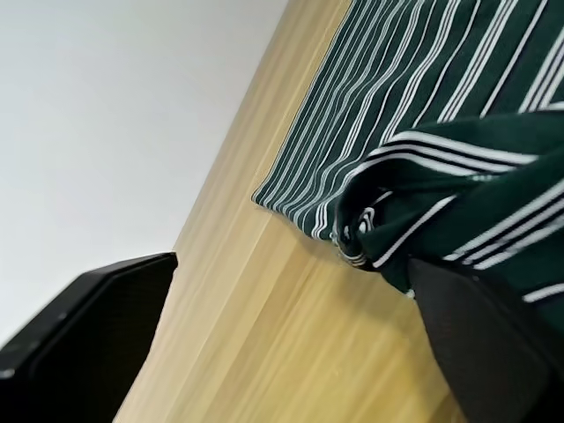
- Give the depth of the surface at 192,33 relative to the camera. In m, please. Roughly is fine. Reply in plain English.
- Roughly 0.58 m.
- How much further from the camera does the surface at 268,259 appear to be than the surface at 412,187? In m, please. Roughly is fine. Reply in plain English.
- My estimate is 0.13 m.
- At what distance from the camera does the surface at 4,109 appear? In m, please. Roughly is fine. Reply in plain English.
- Close to 0.50 m.
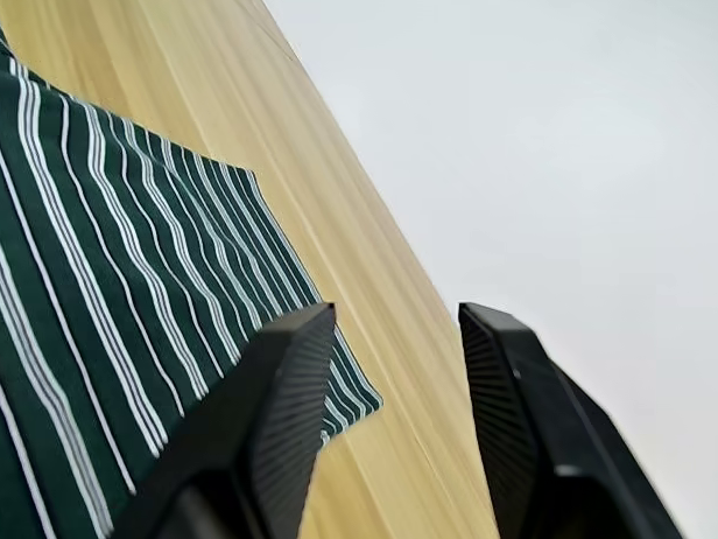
- Give the depth of the surface at 522,511 relative to the camera. In m, please. Roughly is fine. Reply in plain English.
- Roughly 0.06 m.
- How much further from the camera does the surface at 423,387 appear to be than the surface at 188,370? In m, please. Roughly is fine. Reply in plain English.
- My estimate is 0.26 m.
- At what distance from the camera does the surface at 105,272 appear? In m, please. Roughly is fine. Reply in plain English.
- Close to 0.18 m.
